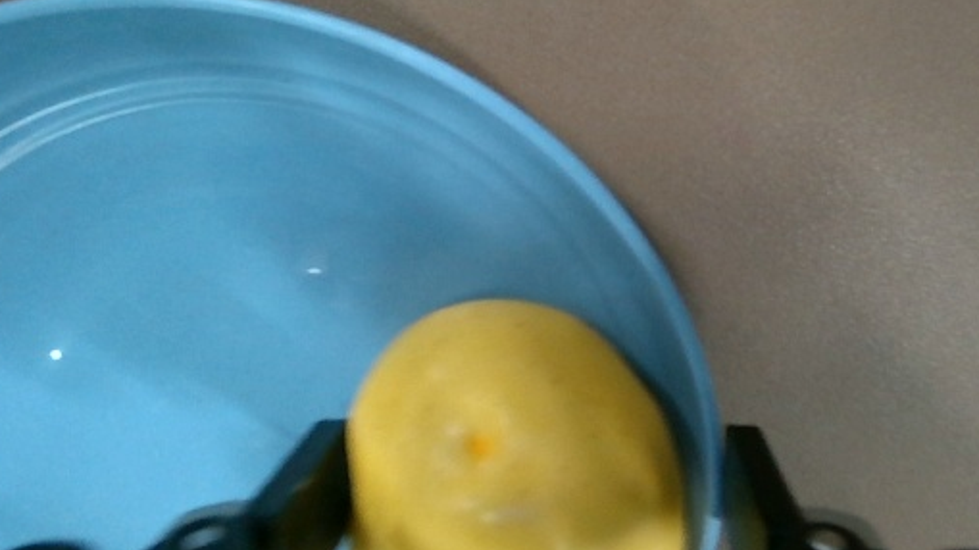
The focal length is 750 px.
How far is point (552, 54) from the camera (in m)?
0.15
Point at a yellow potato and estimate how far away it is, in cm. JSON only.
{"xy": [520, 495], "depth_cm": 11.8}
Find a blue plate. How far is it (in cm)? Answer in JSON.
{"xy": [229, 187], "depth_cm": 15.2}
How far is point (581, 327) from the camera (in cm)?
14.0
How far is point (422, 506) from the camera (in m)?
0.12
